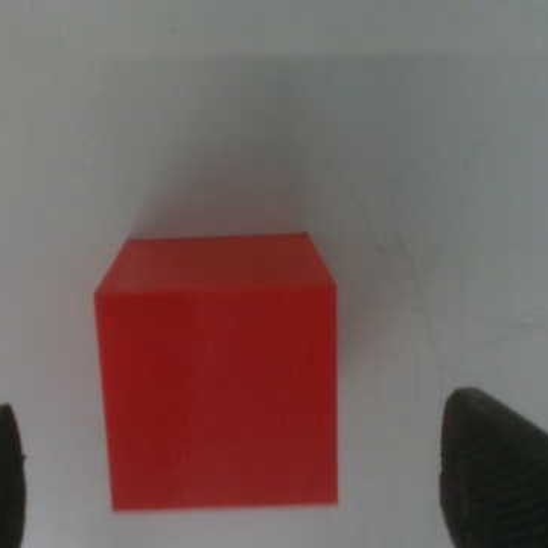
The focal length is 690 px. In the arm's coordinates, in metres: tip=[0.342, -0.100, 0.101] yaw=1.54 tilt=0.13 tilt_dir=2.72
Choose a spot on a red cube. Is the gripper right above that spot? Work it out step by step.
Red cube: pixel (216, 373)
Spot straight below the gripper: (228, 392)
Gap right in the image ≈ -0.002 m
Gap up in the image ≈ 0.004 m
Image right, in the arm's axes = (cos(yaw), sin(yaw)) = (cos(1.54), sin(1.54)) = (0.031, 1.000)
Image up, in the arm's axes = (-sin(yaw), cos(yaw)) = (-1.000, 0.031)
Move = gap right * image right + gap up * image up = -0.002 * (0.031, 1.000) + 0.004 * (-1.000, 0.031) = (-0.004, -0.002) m
New position = tip + move = (0.342, -0.100) + (-0.004, -0.002) = (0.338, -0.102) m
Distance to move = sqrt((-0.004)^2 + (-0.002)^2) = 0.004 m
Lined up (within 0.02 m)? 0.004 < 0.02, so yes
